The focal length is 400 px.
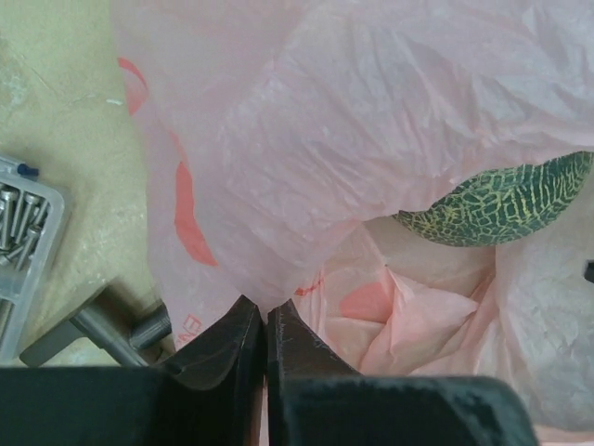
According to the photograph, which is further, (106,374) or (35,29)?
(35,29)

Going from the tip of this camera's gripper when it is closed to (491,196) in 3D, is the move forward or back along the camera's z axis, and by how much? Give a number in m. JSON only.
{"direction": "forward", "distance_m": 0.033}

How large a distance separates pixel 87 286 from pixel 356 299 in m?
0.189

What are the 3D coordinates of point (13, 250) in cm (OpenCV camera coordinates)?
(-17.9, 1.7, 24.6)

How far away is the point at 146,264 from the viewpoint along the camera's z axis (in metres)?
0.273

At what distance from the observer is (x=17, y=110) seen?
9.49 inches

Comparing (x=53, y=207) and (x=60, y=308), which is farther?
(x=60, y=308)

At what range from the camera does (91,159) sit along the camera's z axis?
0.834ft

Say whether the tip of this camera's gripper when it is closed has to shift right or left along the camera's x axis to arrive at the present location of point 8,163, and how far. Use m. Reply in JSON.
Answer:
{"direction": "left", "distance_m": 0.153}

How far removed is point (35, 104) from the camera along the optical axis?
24.2 centimetres

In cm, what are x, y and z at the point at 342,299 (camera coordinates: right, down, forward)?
(3.3, 5.6, 29.2)

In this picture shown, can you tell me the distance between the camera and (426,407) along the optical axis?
32 mm

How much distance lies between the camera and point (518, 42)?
0.100 meters

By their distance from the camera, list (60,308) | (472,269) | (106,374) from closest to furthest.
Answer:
1. (106,374)
2. (60,308)
3. (472,269)

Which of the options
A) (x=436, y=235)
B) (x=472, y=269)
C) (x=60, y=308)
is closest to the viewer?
(x=436, y=235)

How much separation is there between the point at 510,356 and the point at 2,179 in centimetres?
33.0

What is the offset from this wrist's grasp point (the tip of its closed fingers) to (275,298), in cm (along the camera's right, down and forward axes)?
(0.3, -0.1, -1.9)

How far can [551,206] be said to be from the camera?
187 millimetres

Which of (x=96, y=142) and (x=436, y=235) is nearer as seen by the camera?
(x=436, y=235)

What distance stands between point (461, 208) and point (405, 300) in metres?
0.126

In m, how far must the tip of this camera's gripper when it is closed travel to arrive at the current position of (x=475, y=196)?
0.105

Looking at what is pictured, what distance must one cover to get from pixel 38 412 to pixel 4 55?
0.921 ft

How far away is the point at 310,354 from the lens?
0.085 metres

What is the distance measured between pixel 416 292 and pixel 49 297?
10.21 inches

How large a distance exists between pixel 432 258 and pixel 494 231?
10.8cm

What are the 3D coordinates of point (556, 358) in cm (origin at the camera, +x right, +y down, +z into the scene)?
(16.4, 8.5, 25.1)

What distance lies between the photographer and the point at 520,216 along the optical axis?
186mm
